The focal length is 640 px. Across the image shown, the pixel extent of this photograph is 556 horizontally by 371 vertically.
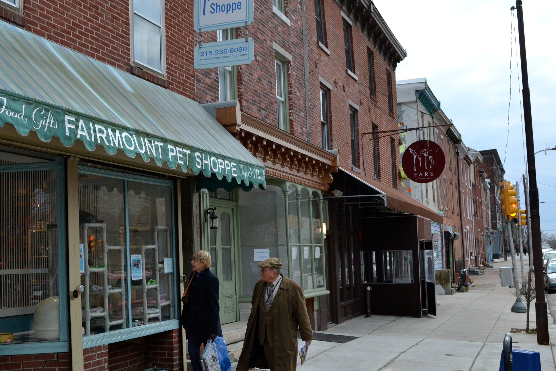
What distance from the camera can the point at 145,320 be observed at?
27.2 feet

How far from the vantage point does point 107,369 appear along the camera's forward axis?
7.42 m

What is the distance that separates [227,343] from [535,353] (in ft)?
15.3

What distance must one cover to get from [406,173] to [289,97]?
5.45 metres

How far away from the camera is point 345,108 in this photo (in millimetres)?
18831

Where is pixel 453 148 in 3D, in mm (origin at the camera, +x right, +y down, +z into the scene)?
(12202, -2581, 44729)

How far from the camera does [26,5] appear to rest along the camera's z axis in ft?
23.4

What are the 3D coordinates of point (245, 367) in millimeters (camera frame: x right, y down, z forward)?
(-392, 2170, 7535)

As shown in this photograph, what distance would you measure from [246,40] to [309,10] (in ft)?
26.5

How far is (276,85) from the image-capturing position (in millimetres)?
14584

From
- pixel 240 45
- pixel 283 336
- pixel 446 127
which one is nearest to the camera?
pixel 283 336

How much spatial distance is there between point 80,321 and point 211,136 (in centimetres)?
331

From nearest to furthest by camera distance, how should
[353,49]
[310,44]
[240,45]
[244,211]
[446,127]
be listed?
[240,45] < [244,211] < [310,44] < [353,49] < [446,127]

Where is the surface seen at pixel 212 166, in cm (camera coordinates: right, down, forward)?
(-83, -24, 806)

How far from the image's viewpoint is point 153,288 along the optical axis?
337 inches

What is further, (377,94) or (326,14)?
(377,94)

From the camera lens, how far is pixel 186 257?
9.31 m

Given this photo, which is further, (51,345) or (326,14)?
(326,14)

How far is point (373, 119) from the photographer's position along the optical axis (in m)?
21.6

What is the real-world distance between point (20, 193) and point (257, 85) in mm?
7085

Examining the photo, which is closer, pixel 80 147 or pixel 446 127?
pixel 80 147

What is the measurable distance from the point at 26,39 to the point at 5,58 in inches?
37.0

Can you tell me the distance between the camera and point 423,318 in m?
18.2
